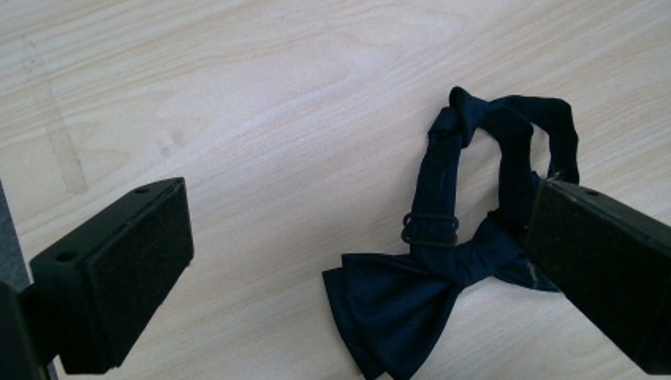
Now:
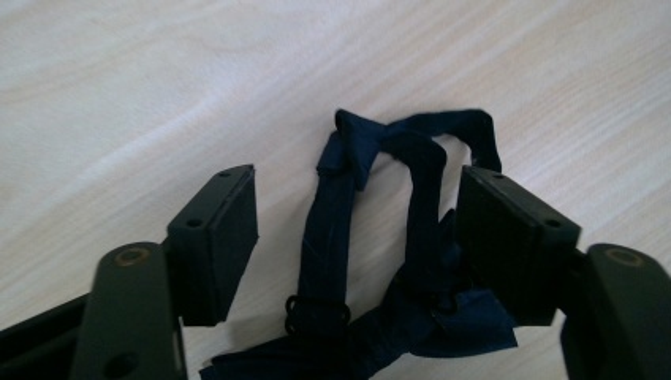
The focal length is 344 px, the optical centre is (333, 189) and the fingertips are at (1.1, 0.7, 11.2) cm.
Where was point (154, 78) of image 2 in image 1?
[317, 57]
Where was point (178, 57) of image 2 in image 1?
[335, 46]
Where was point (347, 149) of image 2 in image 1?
[460, 114]
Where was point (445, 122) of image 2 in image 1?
[533, 107]
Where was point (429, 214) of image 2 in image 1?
[521, 168]
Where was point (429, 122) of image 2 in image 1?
[522, 104]
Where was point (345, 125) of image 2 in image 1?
[459, 97]
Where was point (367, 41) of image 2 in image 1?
[473, 49]
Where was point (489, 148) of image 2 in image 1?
[566, 132]
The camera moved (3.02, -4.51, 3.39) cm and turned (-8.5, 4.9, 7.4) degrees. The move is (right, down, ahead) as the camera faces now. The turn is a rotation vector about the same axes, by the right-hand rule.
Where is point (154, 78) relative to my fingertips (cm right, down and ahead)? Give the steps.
In image 1: (317, 57)
Lens distortion: small
Corrected for the turn = (317, 57) rotated by (8.5, -4.9, -7.4) degrees = (263, -2)
Disparity in x = 263 − 154 = 109 px
Pixels from centre = 263 − 333 = -70 px
Depth = (focal length × move right − pixels from centre × move ahead) / disparity = (344 × 3.02 − (-70) × 3.39) / 109 = (1038.88 − (-237.3)) / 109 = 1276.18 / 109 = 11.7 cm
Right of the camera = (x − centre x) × depth / focal length = (154 − 333) × 11.7 / 344 = -6.1 cm
Down from the camera = (y − centre y) × depth / focal length = (78 − 189) × 11.7 / 344 = -3.8 cm
Offset = (right, down, depth) − fingertips = (-6.1, -3.8, 11.7) − (1.1, 0.7, 11.2) = (-7.2, -4.5, 0.5) cm
Between the fingers? no
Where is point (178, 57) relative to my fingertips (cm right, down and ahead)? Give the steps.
In image 1: (335, 46)
Lens distortion: small
Corrected for the turn = (335, 46) rotated by (8.5, -4.9, -7.4) degrees = (281, -16)
Disparity in x = 281 − 178 = 103 px
Pixels from centre = 281 − 333 = -52 px
Depth = (focal length × move right − pixels from centre × move ahead) / disparity = (344 × 3.02 − (-52) × 3.39) / 103 = (1038.88 − (-176.28)) / 103 = 1215.16 / 103 = 11.8 cm
Right of the camera = (x − centre x) × depth / focal length = (178 − 333) × 11.8 / 344 = -5.3 cm
Down from the camera = (y − centre y) × depth / focal length = (57 − 189) × 11.8 / 344 = -4.5 cm
Offset = (right, down, depth) − fingertips = (-5.3, -4.5, 11.8) − (1.1, 0.7, 11.2) = (-6.4, -5.2, 0.6) cm
Between the fingers? no
